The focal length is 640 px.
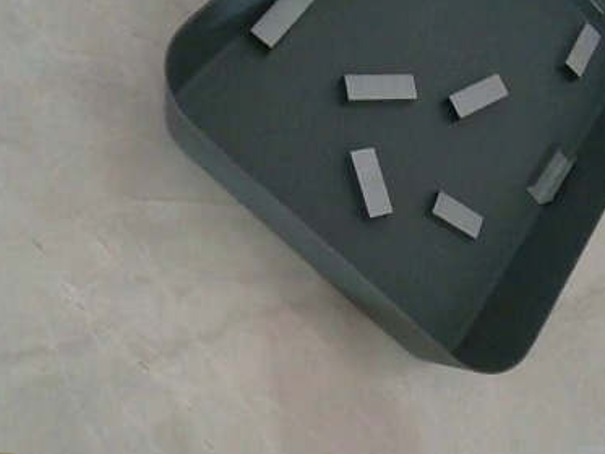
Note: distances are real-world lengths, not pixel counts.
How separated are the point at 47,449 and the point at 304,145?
15.8 centimetres

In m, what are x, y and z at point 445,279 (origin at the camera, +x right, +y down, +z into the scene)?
(0.066, 0.025, 0.294)

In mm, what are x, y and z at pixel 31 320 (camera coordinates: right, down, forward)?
(-98, 34, 231)

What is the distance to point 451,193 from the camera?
307 mm

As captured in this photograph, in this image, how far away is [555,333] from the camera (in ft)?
1.03

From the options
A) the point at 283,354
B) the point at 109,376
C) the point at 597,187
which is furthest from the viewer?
the point at 597,187

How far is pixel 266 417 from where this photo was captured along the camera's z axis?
0.827 feet

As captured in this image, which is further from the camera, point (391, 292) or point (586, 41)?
point (586, 41)

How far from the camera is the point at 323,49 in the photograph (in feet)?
0.99

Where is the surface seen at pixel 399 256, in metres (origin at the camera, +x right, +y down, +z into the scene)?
(0.044, 0.014, 0.288)

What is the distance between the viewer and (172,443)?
23.7cm

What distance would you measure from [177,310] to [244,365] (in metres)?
0.03

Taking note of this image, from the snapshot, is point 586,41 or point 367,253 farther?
point 586,41

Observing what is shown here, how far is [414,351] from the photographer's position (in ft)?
0.89

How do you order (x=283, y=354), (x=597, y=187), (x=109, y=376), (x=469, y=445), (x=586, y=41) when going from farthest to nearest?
(x=586, y=41), (x=597, y=187), (x=469, y=445), (x=283, y=354), (x=109, y=376)

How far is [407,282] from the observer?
28.7 centimetres

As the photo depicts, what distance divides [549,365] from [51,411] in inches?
8.89

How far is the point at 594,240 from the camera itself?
1.108 feet

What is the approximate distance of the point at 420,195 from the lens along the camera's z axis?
30.0 centimetres

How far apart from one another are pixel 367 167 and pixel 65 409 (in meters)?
0.16

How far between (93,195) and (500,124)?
204 millimetres

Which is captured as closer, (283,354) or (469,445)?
(283,354)
